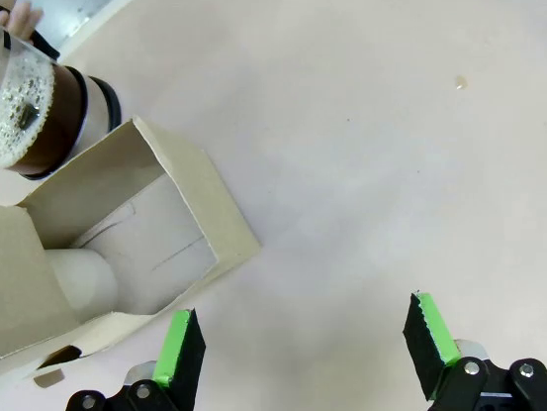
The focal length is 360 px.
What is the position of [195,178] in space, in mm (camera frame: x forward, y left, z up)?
(191, 42, 15)

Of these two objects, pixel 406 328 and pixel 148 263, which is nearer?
pixel 406 328

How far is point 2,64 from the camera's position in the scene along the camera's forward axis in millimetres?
160

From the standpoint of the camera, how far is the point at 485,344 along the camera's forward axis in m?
0.208

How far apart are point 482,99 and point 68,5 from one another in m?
2.015

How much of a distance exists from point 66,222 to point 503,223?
31.2cm

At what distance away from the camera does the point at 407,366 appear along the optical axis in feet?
0.710

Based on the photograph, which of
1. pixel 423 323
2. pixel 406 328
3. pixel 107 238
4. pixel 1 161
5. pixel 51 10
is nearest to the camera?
pixel 423 323

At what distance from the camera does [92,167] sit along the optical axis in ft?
0.641

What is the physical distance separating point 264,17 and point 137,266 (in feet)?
0.715

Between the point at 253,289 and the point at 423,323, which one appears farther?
the point at 253,289

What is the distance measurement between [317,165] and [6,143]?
8.25 inches

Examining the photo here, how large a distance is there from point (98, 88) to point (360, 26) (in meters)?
0.215

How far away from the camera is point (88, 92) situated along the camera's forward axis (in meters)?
0.244

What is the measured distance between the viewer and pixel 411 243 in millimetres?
225

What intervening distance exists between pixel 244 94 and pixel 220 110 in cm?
2.2

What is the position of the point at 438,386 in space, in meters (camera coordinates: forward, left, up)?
(0.095, -0.052, -0.057)

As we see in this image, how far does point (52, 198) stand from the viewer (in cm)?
19.4

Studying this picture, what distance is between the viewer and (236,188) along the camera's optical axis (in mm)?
250

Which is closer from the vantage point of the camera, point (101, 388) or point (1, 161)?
point (1, 161)

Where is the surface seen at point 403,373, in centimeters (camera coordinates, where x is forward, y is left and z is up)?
(21.7, -8.9, -11.5)

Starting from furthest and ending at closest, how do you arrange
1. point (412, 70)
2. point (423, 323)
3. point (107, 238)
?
point (107, 238) > point (412, 70) > point (423, 323)

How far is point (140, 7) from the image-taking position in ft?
0.931
